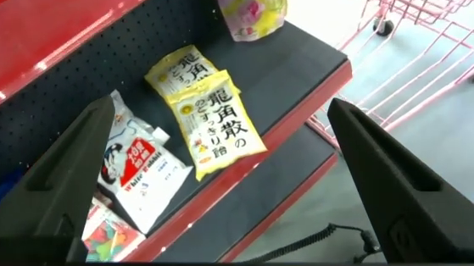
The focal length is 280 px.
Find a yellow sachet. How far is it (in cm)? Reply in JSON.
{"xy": [222, 139], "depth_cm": 49.6}
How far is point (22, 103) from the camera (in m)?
0.504
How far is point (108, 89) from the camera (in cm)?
59.4
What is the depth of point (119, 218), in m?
0.476
